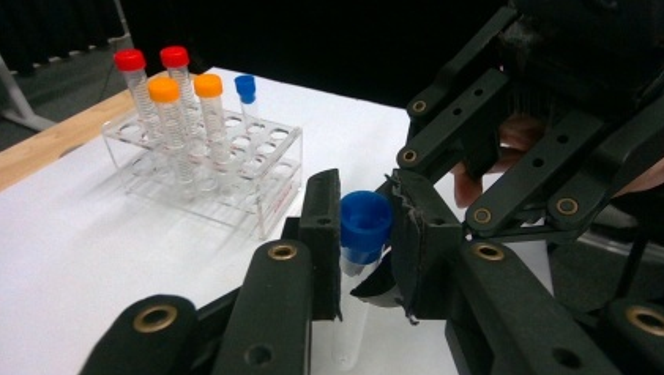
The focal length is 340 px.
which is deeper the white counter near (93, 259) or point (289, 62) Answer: Point (289, 62).
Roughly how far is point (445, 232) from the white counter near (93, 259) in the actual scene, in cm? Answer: 30.2 centimeters.
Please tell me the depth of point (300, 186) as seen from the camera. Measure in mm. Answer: 357 millimeters.
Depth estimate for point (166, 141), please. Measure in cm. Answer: 28.1 centimeters.
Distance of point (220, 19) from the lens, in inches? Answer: 42.7 inches.
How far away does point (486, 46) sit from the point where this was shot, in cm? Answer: 13.0 centimeters.
